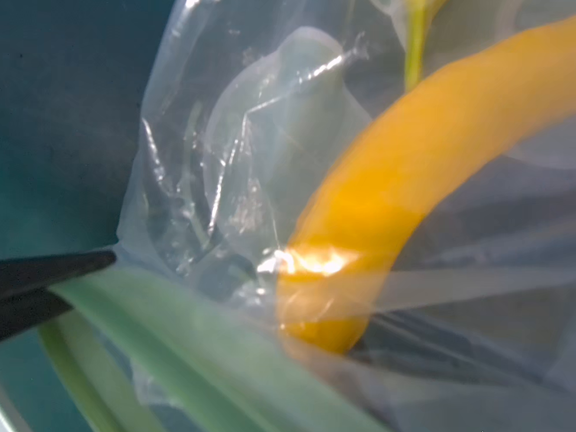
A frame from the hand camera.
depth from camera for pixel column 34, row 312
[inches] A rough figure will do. About 3 inches
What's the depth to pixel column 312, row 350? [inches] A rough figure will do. About 3 inches
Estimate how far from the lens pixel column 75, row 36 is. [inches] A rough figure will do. About 7 inches
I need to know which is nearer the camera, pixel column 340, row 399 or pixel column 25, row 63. Pixel column 340, row 399
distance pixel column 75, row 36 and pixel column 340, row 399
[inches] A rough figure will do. About 9 inches
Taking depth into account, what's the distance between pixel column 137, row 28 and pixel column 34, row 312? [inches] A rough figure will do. About 6 inches
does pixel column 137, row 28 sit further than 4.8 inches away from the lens Yes
